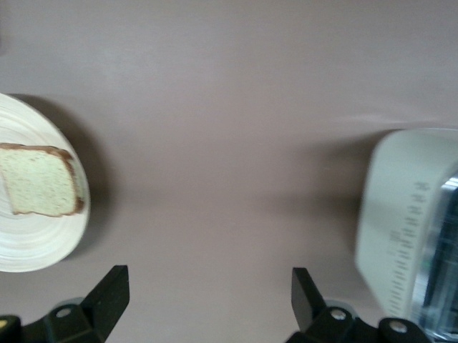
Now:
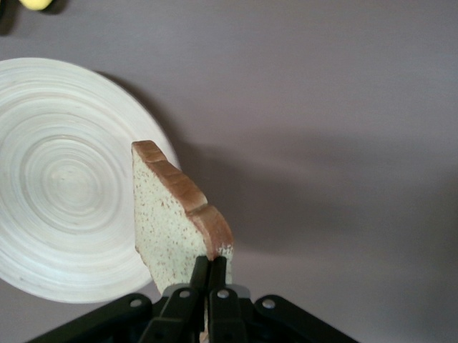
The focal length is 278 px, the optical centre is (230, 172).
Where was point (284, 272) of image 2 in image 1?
[183, 241]
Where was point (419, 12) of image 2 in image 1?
[243, 32]
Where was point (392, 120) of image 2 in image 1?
[241, 113]
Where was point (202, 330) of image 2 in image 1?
on the gripper
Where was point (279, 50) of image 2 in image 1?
[147, 68]
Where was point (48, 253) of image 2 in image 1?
[1, 234]
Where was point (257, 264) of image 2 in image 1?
[161, 235]
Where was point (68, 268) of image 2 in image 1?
[16, 245]
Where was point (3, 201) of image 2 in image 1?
out of view
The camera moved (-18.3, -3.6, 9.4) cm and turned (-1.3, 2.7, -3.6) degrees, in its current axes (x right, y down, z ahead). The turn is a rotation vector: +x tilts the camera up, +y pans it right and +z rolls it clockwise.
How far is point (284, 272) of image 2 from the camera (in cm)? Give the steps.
In image 1: (183, 241)
Lens distortion: small
With the camera's turn undone = (183, 241) rotated by (1.3, -2.7, 3.6) degrees = (166, 231)
Parallax in x = 166 - 284 = -118 px
Pixels from centre = 166 - 230 = -64 px
Depth = (focal length · move right - pixels from centre · move ahead) / parallax = (278 · (-18.3) - (-64) · 9.4) / (-118) = (-5087.4 - (-601.6)) / (-118) = -4485.8 / (-118) = 38.0 cm
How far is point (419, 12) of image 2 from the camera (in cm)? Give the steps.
In image 1: (243, 32)
Lens distortion: small
With the camera's turn undone = (243, 32) rotated by (1.3, -2.7, 3.6) degrees = (239, 25)
Parallax in x = 239 - 419 = -180 px
Pixels from centre = 239 - 230 = 9 px
Depth = (focal length · move right - pixels from centre · move ahead) / parallax = (278 · (-18.3) - 9 · 9.4) / (-180) = (-5087.4 - 84.6) / (-180) = -5172 / (-180) = 28.7 cm
